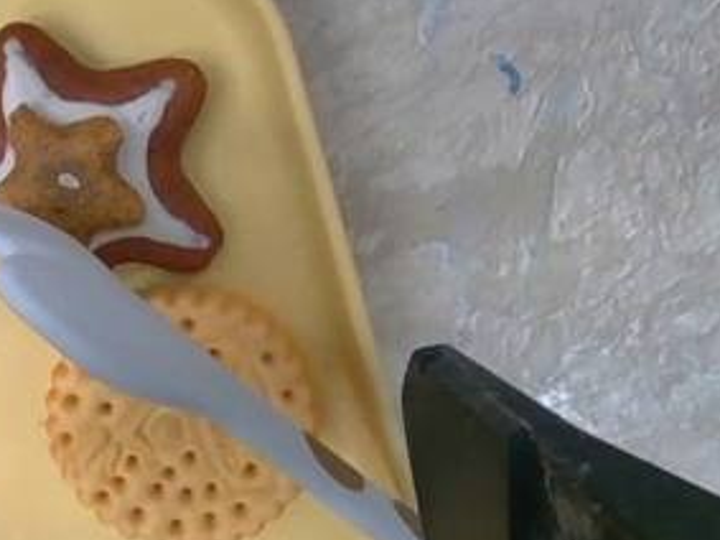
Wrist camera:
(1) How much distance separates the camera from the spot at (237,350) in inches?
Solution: 7.5 inches
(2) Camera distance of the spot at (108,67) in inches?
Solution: 7.3 inches
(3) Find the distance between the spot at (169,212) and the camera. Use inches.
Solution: 7.3 inches
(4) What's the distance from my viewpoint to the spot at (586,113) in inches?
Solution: 7.9 inches
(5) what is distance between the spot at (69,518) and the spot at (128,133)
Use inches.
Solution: 2.9 inches
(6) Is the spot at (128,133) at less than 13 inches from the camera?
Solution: Yes
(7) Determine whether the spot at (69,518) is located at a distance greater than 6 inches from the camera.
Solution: Yes
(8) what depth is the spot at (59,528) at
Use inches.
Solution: 7.9 inches
